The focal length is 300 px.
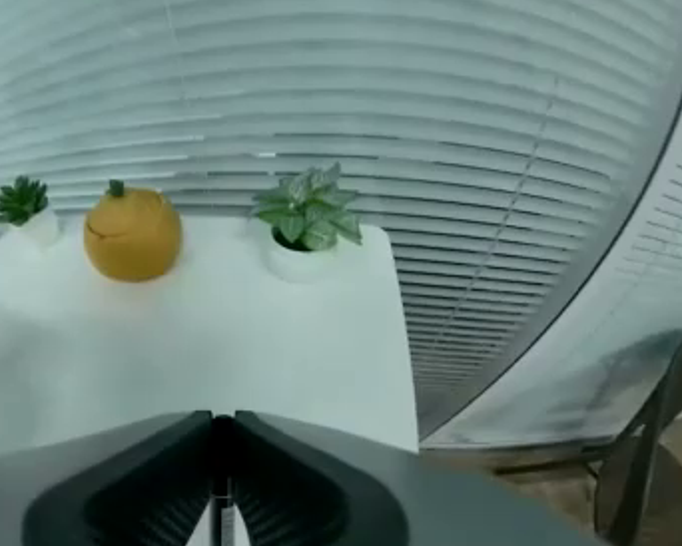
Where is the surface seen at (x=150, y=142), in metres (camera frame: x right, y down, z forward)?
(-0.202, -0.151, 0.272)

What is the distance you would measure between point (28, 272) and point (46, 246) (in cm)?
4.4

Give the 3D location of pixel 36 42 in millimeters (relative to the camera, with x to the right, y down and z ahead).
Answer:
(-291, -256, 159)

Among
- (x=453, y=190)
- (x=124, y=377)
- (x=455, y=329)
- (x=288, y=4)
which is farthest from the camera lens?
(x=455, y=329)

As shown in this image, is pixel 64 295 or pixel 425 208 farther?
pixel 425 208

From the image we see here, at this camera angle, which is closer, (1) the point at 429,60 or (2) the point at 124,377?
(2) the point at 124,377

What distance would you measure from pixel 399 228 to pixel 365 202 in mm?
57

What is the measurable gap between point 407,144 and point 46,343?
1.293 feet

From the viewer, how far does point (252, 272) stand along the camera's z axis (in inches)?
10.48

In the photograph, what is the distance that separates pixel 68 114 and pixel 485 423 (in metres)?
1.08

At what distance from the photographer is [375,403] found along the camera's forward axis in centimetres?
20.3

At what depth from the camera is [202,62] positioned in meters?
0.23

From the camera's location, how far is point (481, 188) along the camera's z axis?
0.34 metres

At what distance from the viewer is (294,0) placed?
0.20 metres

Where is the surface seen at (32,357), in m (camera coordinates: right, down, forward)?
(-0.251, 0.077, 0.160)

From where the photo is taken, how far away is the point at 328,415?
0.19 m

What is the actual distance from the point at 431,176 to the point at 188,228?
0.27 metres

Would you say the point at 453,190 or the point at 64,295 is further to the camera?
the point at 453,190

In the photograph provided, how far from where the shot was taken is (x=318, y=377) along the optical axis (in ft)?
0.68

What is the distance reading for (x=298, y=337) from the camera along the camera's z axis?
0.746ft

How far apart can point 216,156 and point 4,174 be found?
35.8 cm

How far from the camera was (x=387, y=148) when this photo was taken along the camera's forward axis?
12.10 inches

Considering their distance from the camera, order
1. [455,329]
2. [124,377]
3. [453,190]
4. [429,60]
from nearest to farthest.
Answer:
[124,377] < [429,60] < [453,190] < [455,329]
